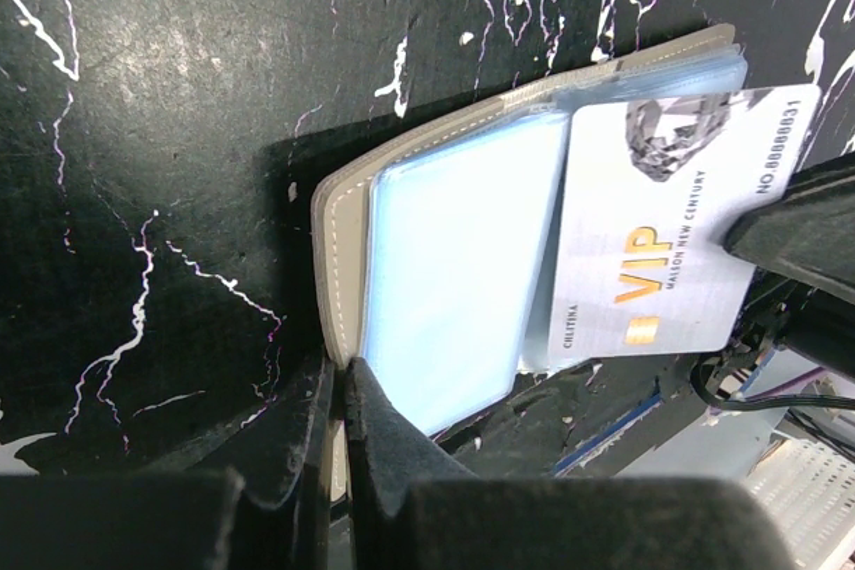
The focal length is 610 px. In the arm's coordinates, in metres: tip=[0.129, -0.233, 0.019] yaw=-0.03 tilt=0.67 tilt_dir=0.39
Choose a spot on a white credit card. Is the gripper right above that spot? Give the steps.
White credit card: pixel (684, 160)
Going straight down, the gripper lands at: (323, 351)
Gap right in the picture: about 0.089 m
Gap up in the picture: about 0.041 m
Picture right, in the arm's axes = (cos(yaw), sin(yaw)) = (cos(-0.03), sin(-0.03)) = (1.000, -0.030)
Picture up, in the arm's axes = (-sin(yaw), cos(yaw)) = (0.030, 1.000)
Move = gap right * picture right + gap up * picture up = 0.089 * (1.000, -0.030) + 0.041 * (0.030, 1.000) = (0.090, 0.038) m
Goal = tip + move = (0.129, -0.233) + (0.090, 0.038) = (0.219, -0.195) m
Distance to move = sqrt(0.090^2 + 0.038^2) = 0.098 m
Lined up (within 0.02 m)? 0.098 >= 0.02, so no
